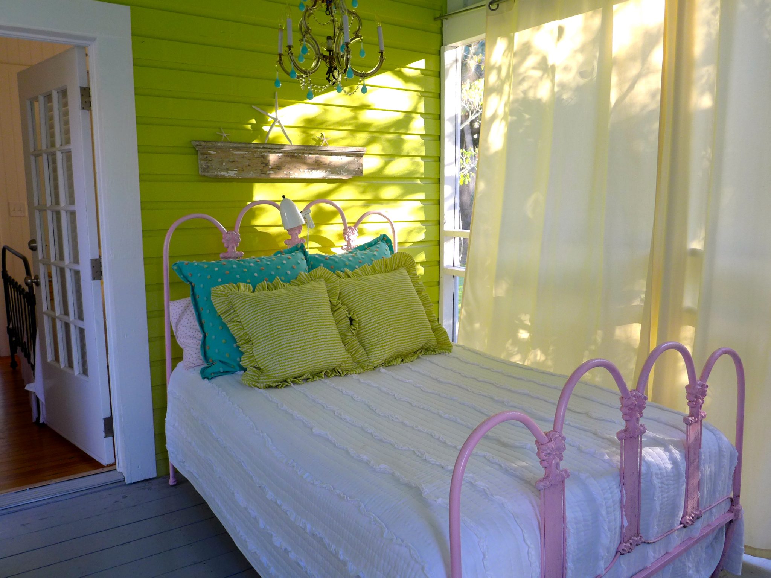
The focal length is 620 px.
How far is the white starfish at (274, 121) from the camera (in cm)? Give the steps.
Opposite edges: (275, 91), (291, 144)
Actual size: about 28.2 cm
Size in the image = sqrt((291 - 275)^2 + (144 - 91)^2) = 55 px
Depth = focal length * actual size / size in the image = 620 * 28.2 / 55 = 317.9 cm
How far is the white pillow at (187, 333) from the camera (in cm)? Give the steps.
Opposite edges: (177, 300), (196, 366)
Actual size: about 30.4 cm
Size in the image = sqrt((196 - 177)^2 + (366 - 300)^2) = 69 px
Depth = focal length * actual size / size in the image = 620 * 30.4 / 69 = 273.2 cm
